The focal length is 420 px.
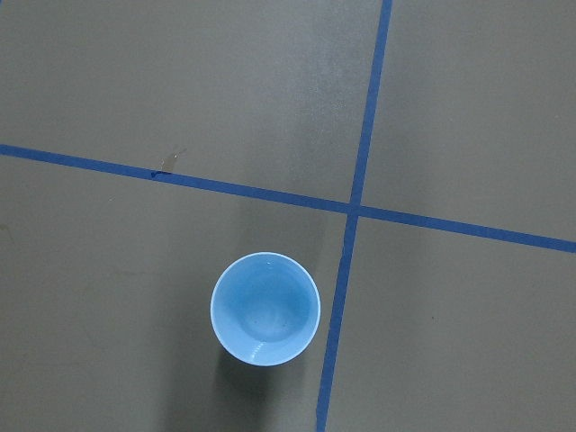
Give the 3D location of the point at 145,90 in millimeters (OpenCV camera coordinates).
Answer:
(-141, -123, 410)

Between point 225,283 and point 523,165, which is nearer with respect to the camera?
point 225,283

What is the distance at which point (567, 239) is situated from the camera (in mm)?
379

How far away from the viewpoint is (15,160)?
39.9 cm

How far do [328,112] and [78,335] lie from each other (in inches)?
12.13

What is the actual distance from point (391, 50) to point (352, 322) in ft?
0.88

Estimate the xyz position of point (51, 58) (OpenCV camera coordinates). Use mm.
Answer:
(-239, -157, 418)

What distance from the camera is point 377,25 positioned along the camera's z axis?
0.42 m

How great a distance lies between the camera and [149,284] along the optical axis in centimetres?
37.7

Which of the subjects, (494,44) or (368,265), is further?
(494,44)

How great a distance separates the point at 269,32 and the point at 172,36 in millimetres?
99

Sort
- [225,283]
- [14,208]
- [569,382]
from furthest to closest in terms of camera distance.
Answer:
[14,208] > [569,382] > [225,283]

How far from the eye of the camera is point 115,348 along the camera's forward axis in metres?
0.37

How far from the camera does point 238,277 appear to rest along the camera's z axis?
327 mm

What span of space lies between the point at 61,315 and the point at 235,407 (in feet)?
0.58

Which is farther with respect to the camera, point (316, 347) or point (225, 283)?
point (316, 347)

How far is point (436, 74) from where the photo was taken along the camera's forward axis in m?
0.41

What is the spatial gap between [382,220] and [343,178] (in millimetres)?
53

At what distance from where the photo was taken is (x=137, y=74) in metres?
0.41

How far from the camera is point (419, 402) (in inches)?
14.00

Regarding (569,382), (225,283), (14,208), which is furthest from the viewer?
(14,208)

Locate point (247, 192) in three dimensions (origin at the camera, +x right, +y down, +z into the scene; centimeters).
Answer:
(-3.8, -2.1, 39.1)

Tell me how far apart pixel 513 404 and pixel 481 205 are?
17.4 centimetres
